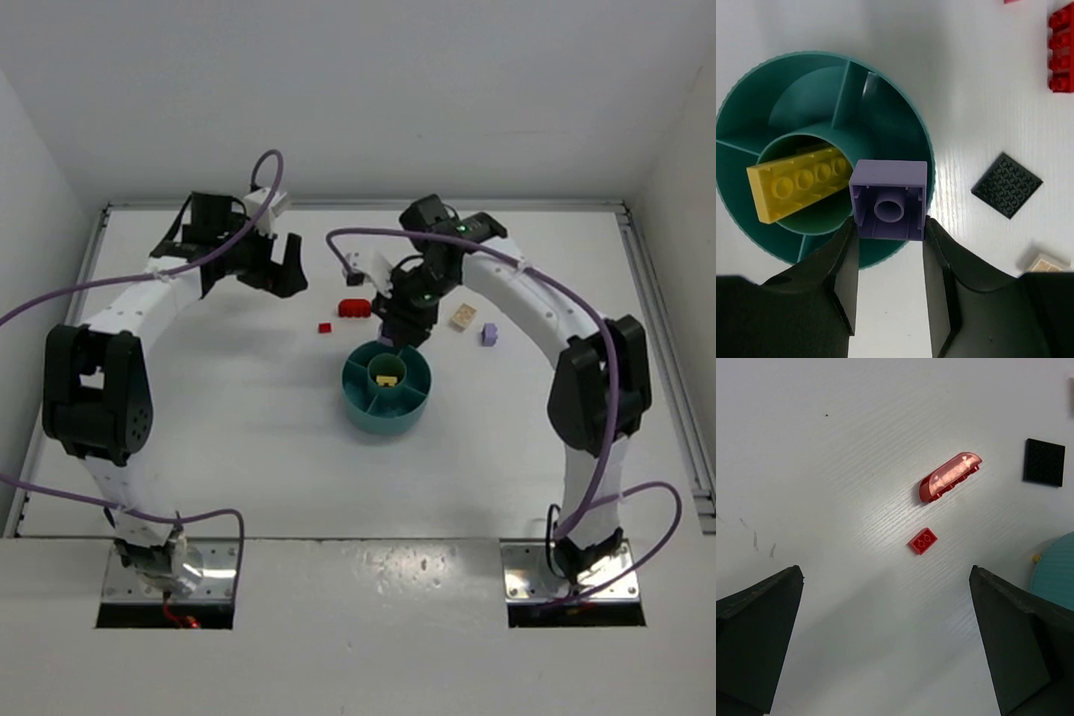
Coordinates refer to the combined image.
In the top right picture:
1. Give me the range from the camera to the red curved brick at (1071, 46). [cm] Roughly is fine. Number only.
21
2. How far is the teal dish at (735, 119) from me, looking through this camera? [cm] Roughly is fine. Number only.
20
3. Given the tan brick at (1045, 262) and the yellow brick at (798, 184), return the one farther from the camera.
tan brick
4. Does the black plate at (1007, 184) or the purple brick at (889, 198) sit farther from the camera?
black plate
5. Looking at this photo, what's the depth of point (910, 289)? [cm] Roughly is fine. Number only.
32
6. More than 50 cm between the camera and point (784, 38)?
No.
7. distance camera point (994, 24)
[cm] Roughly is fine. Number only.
24
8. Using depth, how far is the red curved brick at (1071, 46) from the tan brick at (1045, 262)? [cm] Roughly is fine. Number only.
19
